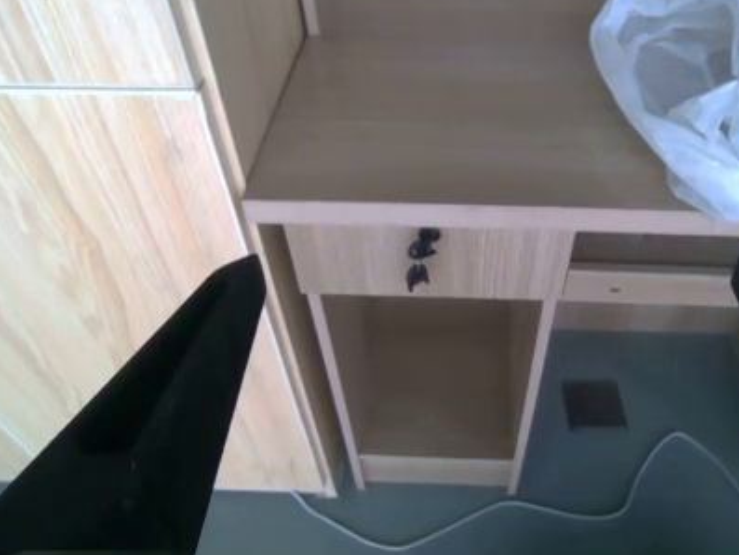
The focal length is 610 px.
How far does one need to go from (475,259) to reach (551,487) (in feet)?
1.916

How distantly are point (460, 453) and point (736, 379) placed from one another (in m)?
0.573

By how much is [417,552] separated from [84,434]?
975mm

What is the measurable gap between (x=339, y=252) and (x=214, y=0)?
0.238 m

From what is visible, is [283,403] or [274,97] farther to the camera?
[283,403]

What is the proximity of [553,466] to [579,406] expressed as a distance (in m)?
0.127

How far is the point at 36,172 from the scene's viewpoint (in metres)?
0.559

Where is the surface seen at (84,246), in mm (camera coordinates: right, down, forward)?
(-270, -28, 616)

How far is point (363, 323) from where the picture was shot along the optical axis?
37.55 inches

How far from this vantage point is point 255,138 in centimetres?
59.8

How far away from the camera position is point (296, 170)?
585 millimetres

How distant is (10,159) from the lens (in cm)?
55.1

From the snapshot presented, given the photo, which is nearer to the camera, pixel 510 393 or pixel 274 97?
pixel 274 97

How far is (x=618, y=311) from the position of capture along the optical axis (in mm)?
1146

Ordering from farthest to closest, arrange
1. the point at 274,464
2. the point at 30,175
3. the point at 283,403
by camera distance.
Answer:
the point at 274,464
the point at 283,403
the point at 30,175

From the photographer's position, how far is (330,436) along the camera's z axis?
3.054ft

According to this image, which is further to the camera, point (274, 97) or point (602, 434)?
point (602, 434)

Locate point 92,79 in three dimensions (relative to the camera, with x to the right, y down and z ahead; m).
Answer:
(-0.207, -0.149, 0.490)

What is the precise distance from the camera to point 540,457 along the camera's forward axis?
1033 millimetres

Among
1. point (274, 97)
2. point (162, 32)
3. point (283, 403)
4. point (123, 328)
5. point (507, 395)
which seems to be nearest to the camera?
point (162, 32)

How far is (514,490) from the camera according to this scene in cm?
98.0

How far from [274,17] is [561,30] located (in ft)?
1.126

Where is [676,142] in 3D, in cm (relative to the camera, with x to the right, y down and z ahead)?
(26.8, -11.7, 50.8)
